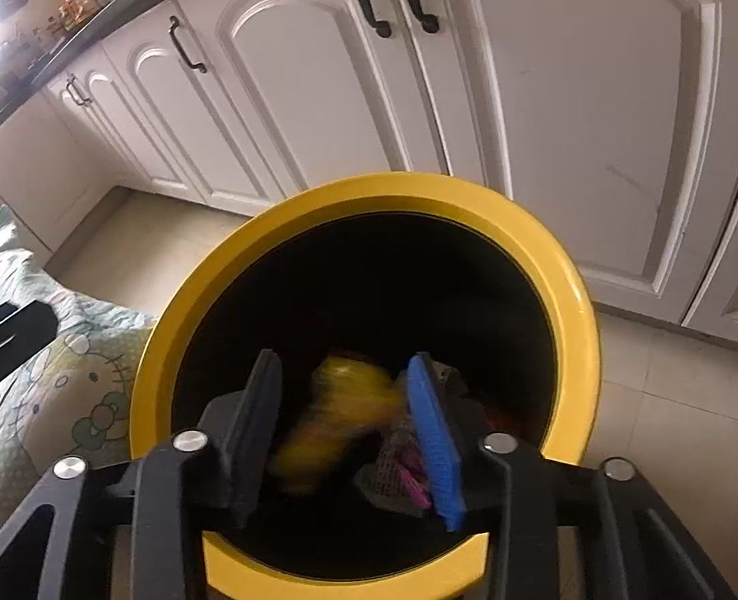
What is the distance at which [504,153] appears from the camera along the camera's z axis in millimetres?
470

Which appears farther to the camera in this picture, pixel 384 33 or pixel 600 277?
pixel 600 277

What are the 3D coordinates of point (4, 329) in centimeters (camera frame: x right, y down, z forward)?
(-13.8, 1.6, 11.1)

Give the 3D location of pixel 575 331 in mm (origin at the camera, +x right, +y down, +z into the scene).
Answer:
(95, 16, 172)

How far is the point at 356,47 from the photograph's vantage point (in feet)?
1.451

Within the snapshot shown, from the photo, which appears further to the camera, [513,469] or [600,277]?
[600,277]

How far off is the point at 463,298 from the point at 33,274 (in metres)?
0.401

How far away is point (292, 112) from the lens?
1.986 ft

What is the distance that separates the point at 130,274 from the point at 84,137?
61.6cm

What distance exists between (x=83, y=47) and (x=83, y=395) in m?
1.009

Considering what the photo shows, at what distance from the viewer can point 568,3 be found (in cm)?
27.1

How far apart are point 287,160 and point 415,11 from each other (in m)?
0.440

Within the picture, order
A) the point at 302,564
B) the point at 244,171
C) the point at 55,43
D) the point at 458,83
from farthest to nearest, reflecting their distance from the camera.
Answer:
1. the point at 55,43
2. the point at 244,171
3. the point at 458,83
4. the point at 302,564

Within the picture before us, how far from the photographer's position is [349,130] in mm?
580

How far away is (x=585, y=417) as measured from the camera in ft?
0.481

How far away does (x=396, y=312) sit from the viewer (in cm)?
35.8

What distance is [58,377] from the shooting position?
0.205 meters

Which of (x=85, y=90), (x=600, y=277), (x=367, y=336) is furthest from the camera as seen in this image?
(x=85, y=90)

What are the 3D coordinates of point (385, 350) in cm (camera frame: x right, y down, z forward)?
(1.6, 4.9, 39.6)

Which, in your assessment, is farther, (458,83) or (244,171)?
(244,171)

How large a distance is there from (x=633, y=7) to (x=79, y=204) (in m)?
1.921

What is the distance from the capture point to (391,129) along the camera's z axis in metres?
0.541

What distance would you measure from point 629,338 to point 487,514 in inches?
27.47
